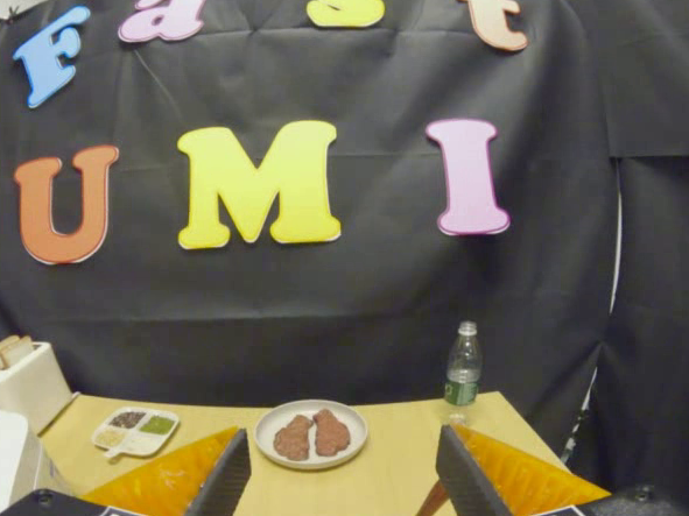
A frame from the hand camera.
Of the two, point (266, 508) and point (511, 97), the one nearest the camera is point (266, 508).
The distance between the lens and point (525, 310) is 82 centimeters.
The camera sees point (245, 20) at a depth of 74 centimeters.
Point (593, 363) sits 84 centimeters from the camera.
